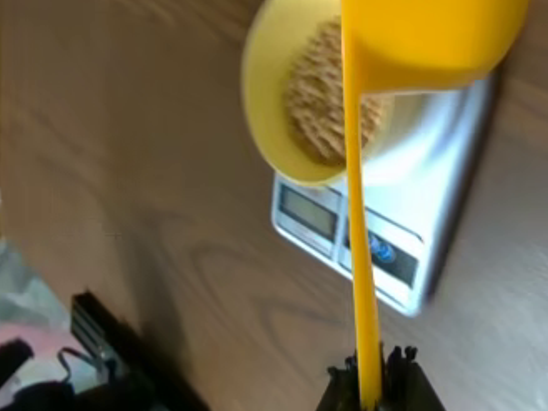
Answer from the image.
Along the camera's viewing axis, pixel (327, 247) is 40.7 cm out.
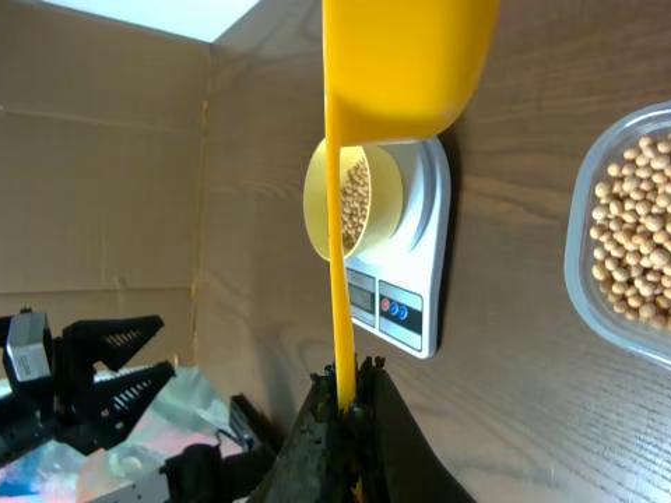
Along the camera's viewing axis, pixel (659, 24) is 26.2 cm out.
